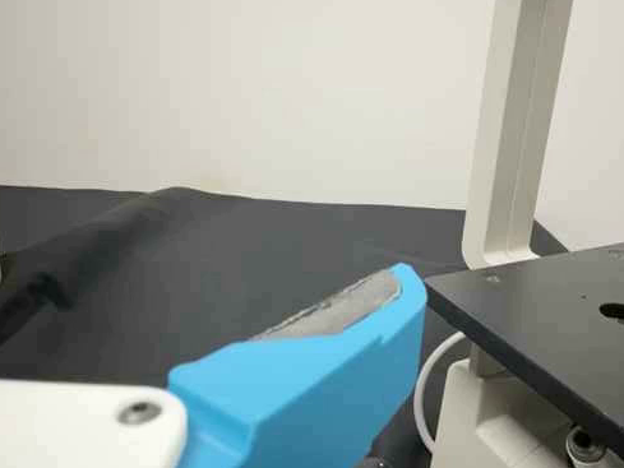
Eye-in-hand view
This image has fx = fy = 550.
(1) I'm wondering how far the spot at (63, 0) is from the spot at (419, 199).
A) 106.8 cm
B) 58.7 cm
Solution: B
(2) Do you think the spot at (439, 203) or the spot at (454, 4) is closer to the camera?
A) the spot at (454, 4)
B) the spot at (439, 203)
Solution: A
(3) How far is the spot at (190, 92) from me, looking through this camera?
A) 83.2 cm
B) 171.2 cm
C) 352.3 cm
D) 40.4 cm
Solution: A
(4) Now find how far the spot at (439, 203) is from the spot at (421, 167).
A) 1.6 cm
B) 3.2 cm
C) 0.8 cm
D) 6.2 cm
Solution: D
